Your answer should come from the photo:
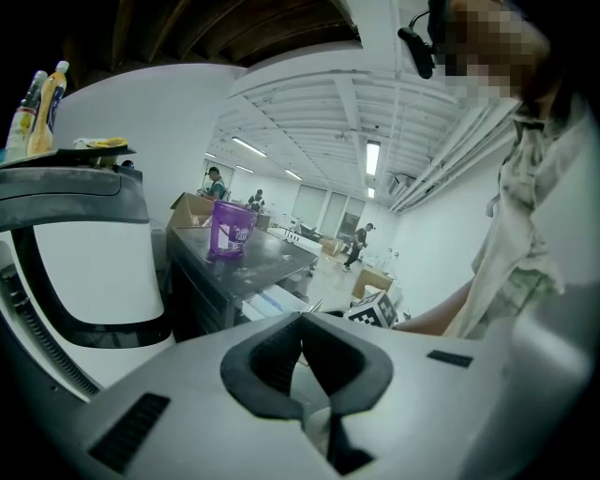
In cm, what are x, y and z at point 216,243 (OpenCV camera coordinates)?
(-29.8, 0.3, 45.7)

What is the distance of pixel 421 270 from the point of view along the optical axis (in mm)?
1967

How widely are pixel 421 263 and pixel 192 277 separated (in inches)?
118.94

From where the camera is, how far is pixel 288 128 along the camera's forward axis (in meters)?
2.542

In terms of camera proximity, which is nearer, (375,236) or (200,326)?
(200,326)

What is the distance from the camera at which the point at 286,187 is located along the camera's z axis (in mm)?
4702

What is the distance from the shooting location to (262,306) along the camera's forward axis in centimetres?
38.7

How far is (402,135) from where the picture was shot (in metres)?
1.651

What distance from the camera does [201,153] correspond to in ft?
3.936

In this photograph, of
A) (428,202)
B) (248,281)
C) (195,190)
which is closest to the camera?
(248,281)

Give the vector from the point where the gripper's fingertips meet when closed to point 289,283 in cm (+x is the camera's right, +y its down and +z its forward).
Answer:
(-5.0, 10.2, 40.7)

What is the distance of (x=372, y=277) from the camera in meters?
2.517

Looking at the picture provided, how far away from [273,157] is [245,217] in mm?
4811

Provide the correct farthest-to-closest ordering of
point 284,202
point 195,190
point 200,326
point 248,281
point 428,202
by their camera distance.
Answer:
point 284,202 > point 428,202 > point 195,190 > point 200,326 > point 248,281

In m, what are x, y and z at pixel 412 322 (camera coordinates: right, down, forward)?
(0.210, 0.151, 0.200)

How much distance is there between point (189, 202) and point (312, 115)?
2415 millimetres

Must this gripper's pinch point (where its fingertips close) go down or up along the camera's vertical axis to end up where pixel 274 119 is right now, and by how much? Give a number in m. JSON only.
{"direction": "up", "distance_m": 2.615}

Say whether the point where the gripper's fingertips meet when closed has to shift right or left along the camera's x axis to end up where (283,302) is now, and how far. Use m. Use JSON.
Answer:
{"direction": "left", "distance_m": 0.062}

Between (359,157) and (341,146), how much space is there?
498 mm

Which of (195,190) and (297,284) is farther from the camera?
(195,190)

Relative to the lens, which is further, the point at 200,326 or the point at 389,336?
the point at 200,326

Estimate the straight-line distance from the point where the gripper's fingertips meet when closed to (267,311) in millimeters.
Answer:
328

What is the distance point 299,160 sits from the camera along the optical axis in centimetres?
427.3

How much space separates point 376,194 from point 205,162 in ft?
20.871

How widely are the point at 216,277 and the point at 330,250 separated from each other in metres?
4.317

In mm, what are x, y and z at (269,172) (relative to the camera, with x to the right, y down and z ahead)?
(-1072, -2456, 4563)

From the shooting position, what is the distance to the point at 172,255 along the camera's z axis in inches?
20.60
